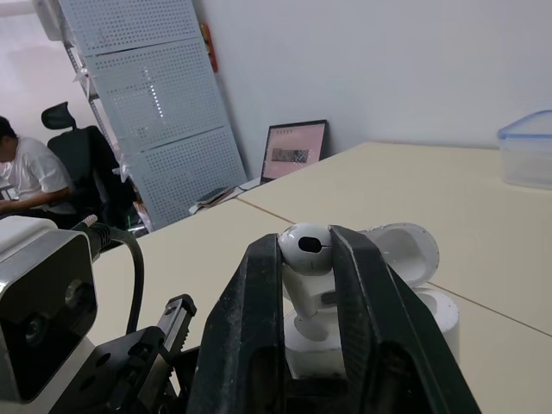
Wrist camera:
Report the depth value at the spot at x=59, y=378. Reply in plain English.
The spot at x=59, y=378 is at a depth of 0.111 m.
Report the depth value at the spot at x=39, y=343. Reply in plain English.
The spot at x=39, y=343 is at a depth of 0.096 m.
Report the depth value at the white earbud near x=308, y=247. Reply in plain English.
The white earbud near x=308, y=247 is at a depth of 0.093 m.
Report the depth value at the spot at x=308, y=241. Reply in plain English.
The spot at x=308, y=241 is at a depth of 0.095 m.
Report the depth value at the spot at x=134, y=153. Reply in plain English.
The spot at x=134, y=153 is at a depth of 1.292 m.
Report the depth value at the spot at x=319, y=354. Reply in plain English.
The spot at x=319, y=354 is at a depth of 0.099 m.
i need the depth for the spot at x=361, y=248
Reply in plain English.
In this image, the depth of the spot at x=361, y=248 is roughly 0.078 m.
From the camera, how far is the spot at x=354, y=141? Reply in plain English.
The camera depth at the spot at x=354, y=141 is 0.887 m.
